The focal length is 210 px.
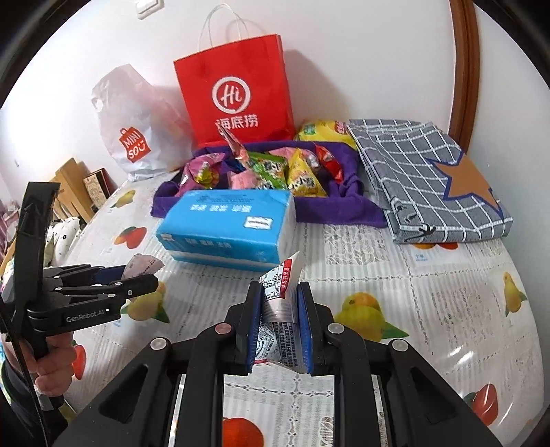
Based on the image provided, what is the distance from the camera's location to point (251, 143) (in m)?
0.434

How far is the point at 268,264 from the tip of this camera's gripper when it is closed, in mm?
92

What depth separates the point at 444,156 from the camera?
12.63 inches

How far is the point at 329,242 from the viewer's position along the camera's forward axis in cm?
25.7

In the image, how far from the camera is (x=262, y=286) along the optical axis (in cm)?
11.4

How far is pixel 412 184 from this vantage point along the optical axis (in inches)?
10.99

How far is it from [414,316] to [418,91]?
0.538 meters

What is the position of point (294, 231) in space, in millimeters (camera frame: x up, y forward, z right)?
(3, 271, 18)

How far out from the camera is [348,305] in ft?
0.646

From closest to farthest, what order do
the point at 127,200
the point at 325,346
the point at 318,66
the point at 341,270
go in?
the point at 325,346, the point at 341,270, the point at 318,66, the point at 127,200

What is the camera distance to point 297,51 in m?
0.357

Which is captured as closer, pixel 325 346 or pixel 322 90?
pixel 325 346

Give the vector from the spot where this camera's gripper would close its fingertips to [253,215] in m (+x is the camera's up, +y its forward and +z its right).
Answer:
(0.055, 0.088, -0.029)

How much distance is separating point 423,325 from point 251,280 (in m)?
0.193

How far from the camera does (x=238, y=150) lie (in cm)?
37.0

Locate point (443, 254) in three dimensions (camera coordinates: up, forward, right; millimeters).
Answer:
(-27, 216, 214)

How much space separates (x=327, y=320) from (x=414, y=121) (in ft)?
1.747

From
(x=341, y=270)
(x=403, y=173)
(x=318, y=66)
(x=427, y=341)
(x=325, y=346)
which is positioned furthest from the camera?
(x=318, y=66)

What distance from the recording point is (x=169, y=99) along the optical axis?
0.451m

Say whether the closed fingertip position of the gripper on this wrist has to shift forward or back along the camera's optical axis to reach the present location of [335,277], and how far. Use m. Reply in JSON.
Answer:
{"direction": "forward", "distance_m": 0.093}

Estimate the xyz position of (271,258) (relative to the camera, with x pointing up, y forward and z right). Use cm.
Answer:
(-2.5, 20.9, -0.9)

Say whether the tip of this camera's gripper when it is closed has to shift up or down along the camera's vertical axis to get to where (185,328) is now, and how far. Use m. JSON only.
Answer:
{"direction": "down", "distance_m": 0.063}

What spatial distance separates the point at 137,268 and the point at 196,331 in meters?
0.088

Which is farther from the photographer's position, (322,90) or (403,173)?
(322,90)

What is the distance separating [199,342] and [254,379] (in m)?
0.122

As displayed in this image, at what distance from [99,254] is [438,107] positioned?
86.9 centimetres

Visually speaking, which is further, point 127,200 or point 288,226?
point 127,200
